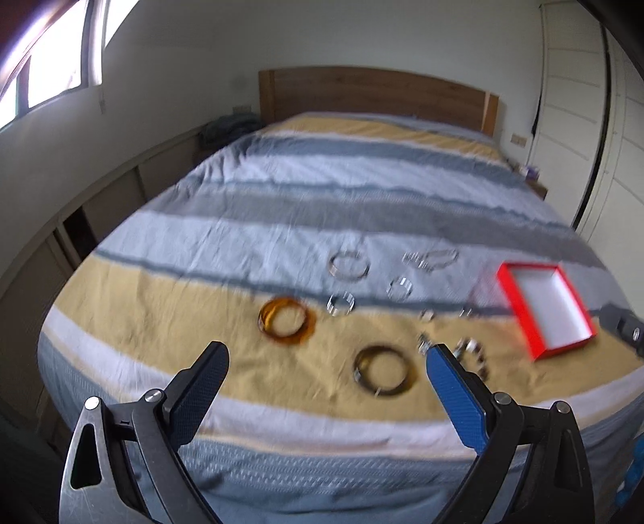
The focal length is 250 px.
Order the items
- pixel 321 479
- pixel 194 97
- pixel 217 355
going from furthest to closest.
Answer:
1. pixel 194 97
2. pixel 321 479
3. pixel 217 355

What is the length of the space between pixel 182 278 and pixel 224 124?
164.3 centimetres

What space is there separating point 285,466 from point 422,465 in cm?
14.0

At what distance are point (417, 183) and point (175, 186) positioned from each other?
0.82 metres

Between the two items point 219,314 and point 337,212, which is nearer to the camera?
point 219,314

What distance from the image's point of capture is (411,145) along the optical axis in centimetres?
118.9

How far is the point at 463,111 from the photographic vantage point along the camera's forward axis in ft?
4.50

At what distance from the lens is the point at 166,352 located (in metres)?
0.29

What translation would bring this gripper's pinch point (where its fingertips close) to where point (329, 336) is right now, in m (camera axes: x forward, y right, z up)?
(0.206, 0.003, -0.051)

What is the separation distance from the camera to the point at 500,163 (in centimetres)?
115.4

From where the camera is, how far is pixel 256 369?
0.966 ft

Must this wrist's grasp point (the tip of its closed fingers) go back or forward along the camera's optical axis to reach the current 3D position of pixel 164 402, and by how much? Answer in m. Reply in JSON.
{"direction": "back", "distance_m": 0.070}

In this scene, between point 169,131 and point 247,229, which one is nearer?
point 247,229

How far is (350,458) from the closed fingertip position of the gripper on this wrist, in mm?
173

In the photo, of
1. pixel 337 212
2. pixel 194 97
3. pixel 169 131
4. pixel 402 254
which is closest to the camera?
pixel 402 254

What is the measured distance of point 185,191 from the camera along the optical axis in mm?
686

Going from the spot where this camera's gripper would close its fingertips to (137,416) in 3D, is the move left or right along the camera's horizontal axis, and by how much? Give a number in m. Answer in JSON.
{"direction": "left", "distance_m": 0.058}

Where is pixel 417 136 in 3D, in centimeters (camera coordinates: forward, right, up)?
(125.8, 53.8, 82.5)

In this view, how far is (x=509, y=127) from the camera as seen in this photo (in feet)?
4.55

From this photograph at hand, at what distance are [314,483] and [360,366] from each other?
0.16 meters

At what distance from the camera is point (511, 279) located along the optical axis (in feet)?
1.21

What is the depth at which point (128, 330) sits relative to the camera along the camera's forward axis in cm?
30.2

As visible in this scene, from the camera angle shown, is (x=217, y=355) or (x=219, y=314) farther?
(x=219, y=314)

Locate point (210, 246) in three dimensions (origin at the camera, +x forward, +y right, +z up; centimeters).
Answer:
(47.3, -24.2, 5.8)

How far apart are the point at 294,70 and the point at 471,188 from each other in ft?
5.05

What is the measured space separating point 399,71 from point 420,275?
1728 millimetres

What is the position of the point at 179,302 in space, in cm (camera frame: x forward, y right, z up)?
(35.9, -24.7, -4.7)
